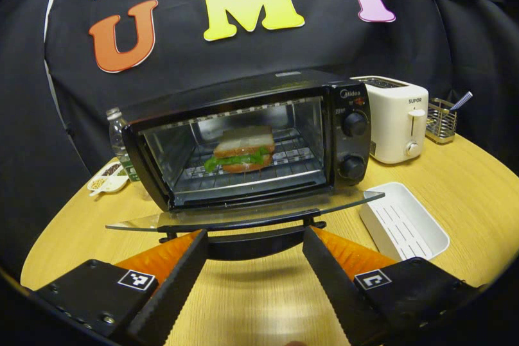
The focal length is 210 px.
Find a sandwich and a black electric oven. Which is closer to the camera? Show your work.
Sandwich: pixel (243, 150), depth ≈ 32.9 cm
Black electric oven: pixel (345, 122), depth ≈ 24.1 cm
Comparison: 24.1 < 32.9
Closer to the camera: black electric oven
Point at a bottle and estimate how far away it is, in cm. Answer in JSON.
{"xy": [117, 137], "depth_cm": 32.2}
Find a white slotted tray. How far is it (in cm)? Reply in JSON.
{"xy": [406, 221], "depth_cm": 20.2}
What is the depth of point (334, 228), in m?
0.252
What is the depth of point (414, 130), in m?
0.292
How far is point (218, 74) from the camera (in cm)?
64.9
